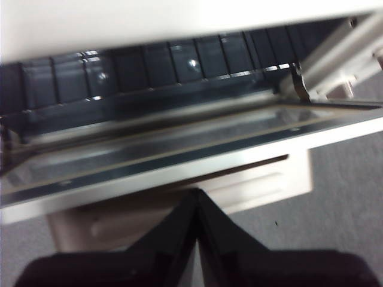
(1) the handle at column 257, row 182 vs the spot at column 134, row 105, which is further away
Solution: the spot at column 134, row 105
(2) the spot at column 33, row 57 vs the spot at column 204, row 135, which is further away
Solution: the spot at column 204, row 135
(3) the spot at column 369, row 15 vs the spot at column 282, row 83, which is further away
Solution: the spot at column 282, row 83
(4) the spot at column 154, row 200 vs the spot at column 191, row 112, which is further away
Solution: the spot at column 191, row 112
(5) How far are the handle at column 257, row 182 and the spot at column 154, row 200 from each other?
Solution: 6.0 centimeters
